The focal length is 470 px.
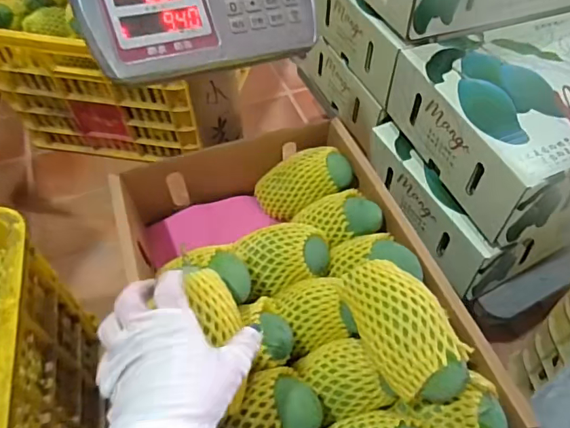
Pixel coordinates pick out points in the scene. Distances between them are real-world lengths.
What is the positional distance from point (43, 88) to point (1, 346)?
646 mm

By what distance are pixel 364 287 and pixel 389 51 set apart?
0.43 meters

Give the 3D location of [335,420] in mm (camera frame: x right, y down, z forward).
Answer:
(48, 187, 433)

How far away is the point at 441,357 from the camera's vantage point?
0.35 meters

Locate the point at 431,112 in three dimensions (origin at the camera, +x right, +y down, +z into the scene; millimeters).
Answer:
(206, -142, 624)

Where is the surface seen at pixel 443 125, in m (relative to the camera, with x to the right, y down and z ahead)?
(0.217, -0.121, 0.607)

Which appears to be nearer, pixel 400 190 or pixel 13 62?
pixel 400 190

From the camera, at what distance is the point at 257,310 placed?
45.9cm

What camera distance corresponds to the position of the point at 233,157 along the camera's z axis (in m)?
0.61

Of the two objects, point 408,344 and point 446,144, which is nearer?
point 408,344

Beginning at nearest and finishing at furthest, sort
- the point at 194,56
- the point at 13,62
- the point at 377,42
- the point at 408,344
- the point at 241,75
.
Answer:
1. the point at 408,344
2. the point at 194,56
3. the point at 377,42
4. the point at 13,62
5. the point at 241,75

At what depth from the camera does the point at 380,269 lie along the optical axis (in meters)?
0.41

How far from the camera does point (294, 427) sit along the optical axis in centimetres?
39.2

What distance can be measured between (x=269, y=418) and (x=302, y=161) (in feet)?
0.97

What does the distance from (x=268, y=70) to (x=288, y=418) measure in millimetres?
1054

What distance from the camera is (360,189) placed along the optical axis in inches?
21.76

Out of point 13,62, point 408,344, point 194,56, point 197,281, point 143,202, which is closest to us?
point 408,344

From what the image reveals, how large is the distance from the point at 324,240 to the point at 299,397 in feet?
0.59

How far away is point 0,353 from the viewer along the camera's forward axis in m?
0.52

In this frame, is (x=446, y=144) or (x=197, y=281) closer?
(x=197, y=281)

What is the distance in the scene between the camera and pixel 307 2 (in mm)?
531

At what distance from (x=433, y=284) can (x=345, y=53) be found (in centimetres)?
52.2

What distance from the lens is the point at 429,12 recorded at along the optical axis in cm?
63.5
